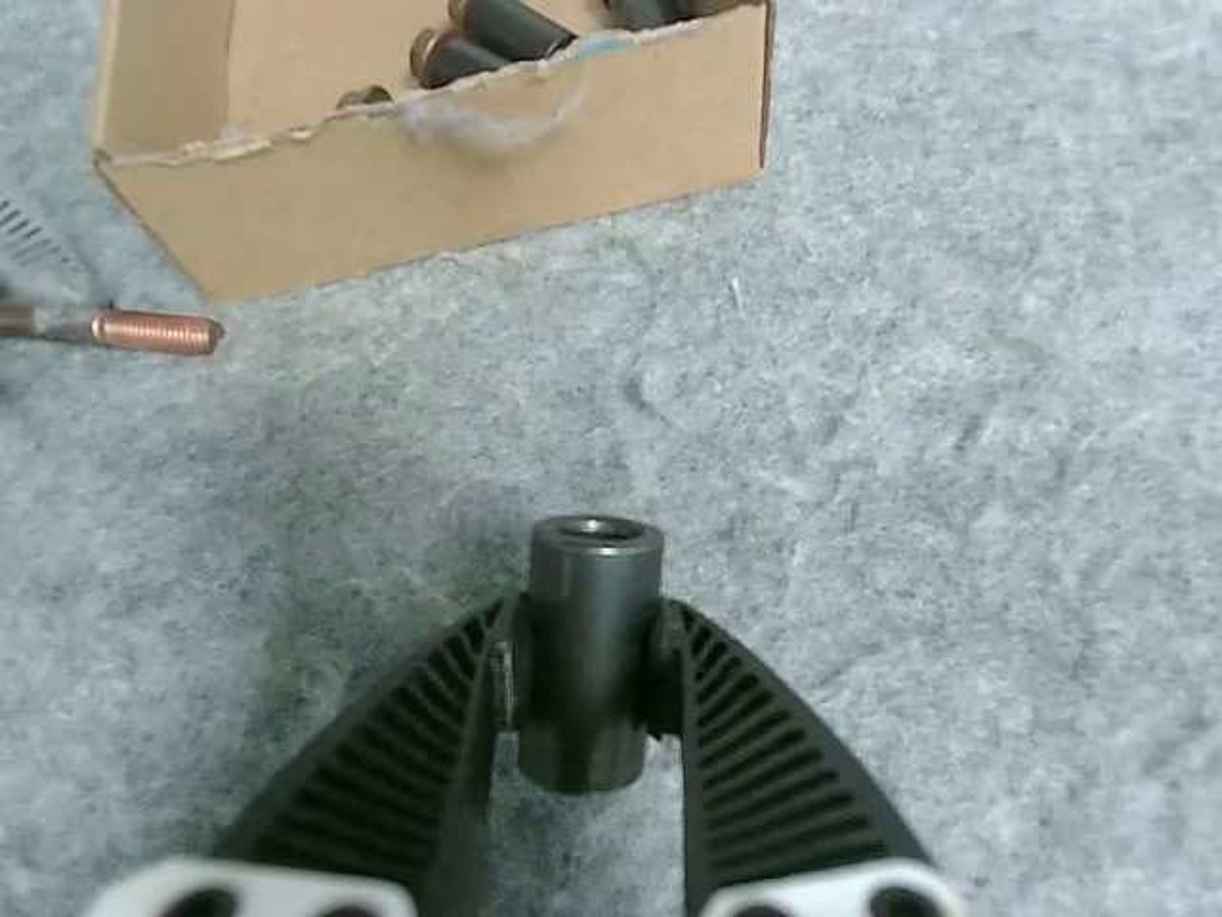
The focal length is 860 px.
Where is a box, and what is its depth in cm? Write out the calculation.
Position in the image: (440, 163)
Endpoints: (92, 150), (764, 150)
Span in the image = 764 − 92 = 672 px
Physical span ≈ 15.3 cm
Distance = focal length × physical span ÷ span in the image = 860 × 15.3 ÷ 672 = 19.6 cm
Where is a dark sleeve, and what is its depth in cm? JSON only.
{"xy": [592, 612], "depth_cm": 11.7}
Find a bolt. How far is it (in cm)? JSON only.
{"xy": [149, 331], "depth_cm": 21.2}
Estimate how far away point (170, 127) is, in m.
0.219
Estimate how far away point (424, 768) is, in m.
0.090
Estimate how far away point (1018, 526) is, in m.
0.173
